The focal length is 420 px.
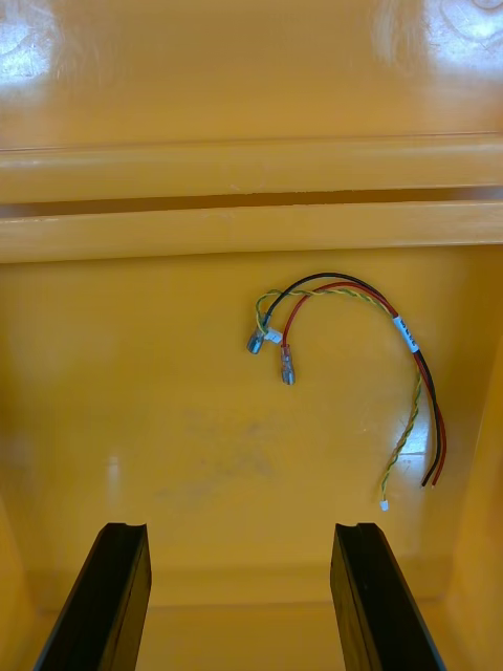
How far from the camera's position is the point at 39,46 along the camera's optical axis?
17.2 cm

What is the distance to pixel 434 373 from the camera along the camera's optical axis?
0.766 feet

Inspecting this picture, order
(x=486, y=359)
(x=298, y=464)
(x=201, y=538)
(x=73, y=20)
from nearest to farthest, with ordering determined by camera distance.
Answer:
(x=73, y=20) → (x=486, y=359) → (x=298, y=464) → (x=201, y=538)

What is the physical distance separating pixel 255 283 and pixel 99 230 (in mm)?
92

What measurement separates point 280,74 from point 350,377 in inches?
6.07

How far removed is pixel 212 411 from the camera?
0.785 feet

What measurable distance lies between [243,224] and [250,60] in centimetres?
8.9

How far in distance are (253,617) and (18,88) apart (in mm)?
349

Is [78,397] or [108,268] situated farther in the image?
[78,397]

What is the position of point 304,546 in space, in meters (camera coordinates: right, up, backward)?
(0.042, -0.144, -0.280)

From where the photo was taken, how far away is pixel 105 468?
0.253 meters

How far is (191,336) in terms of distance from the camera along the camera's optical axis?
22.2 cm

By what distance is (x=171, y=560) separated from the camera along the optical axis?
28.2 cm

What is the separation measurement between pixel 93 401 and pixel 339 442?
146mm

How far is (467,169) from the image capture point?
13.4cm

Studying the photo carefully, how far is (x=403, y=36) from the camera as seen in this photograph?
0.568 ft

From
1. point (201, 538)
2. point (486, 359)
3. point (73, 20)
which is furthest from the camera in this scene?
point (201, 538)

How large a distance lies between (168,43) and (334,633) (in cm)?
36.6

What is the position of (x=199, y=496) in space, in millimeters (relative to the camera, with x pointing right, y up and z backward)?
(-27, -102, -262)

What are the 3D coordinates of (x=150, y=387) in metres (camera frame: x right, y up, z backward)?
(-0.052, -0.029, -0.233)

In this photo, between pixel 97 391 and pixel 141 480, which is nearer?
pixel 97 391

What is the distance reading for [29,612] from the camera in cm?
29.3

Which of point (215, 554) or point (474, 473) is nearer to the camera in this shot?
point (474, 473)
